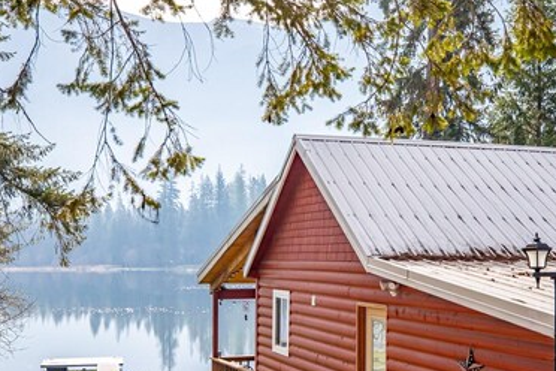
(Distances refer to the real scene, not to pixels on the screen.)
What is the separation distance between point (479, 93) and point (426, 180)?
167 inches

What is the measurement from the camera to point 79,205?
8737 millimetres

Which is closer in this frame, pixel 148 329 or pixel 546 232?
pixel 546 232

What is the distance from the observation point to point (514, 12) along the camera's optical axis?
767 centimetres

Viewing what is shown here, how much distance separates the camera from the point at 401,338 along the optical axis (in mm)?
10747

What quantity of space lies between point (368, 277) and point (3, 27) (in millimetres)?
10812

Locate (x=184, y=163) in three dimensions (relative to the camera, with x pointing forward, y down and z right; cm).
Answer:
(885, -22, -97)

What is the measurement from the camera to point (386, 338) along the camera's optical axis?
11182 millimetres

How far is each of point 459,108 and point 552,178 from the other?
566cm

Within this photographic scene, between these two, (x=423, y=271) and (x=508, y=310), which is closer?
(x=508, y=310)

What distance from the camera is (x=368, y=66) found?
820 centimetres

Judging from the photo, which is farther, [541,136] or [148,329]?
[148,329]

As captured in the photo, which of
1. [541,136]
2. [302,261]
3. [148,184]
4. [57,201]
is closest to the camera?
[148,184]

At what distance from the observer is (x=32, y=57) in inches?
354

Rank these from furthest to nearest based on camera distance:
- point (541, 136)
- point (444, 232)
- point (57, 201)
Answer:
point (541, 136)
point (57, 201)
point (444, 232)

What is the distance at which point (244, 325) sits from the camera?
7367cm

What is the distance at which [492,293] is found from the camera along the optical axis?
26.1 ft

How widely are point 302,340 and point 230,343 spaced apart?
48.8 metres

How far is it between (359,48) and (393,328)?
4300mm

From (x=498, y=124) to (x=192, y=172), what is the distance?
74.6 ft

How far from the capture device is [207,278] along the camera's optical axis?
17924 millimetres

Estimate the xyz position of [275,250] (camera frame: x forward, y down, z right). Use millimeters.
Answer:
(15539, 1201, -38)

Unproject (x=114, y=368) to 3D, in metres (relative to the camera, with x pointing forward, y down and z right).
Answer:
(31.89, 6.90, -6.15)
